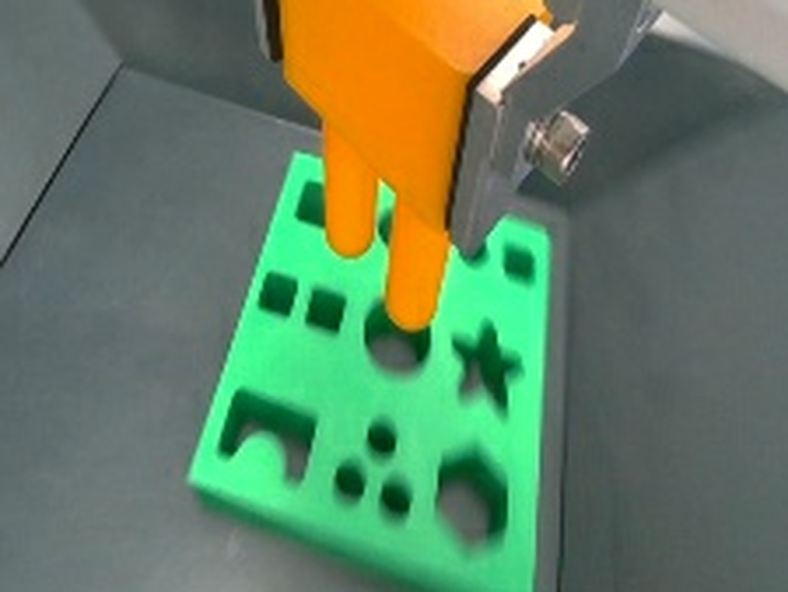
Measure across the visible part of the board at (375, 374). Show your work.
Physical size ≈ 22.8 cm
Endpoints: (238, 329), (540, 430)
Size in pixels = √((540 - 238)² + (430 - 329)²) = 318 px
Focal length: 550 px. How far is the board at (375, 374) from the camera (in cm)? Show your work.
Distance from the camera = focal length · physical size / size in pixels = 550 · 22.8 / 318 = 39.4 cm
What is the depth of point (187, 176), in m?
0.539
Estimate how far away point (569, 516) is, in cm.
40.7
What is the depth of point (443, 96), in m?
0.122
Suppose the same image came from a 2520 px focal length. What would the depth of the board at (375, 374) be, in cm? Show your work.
Distance from the camera = focal length · physical size / size in pixels = 2520 · 22.8 / 318 = 180.7 cm
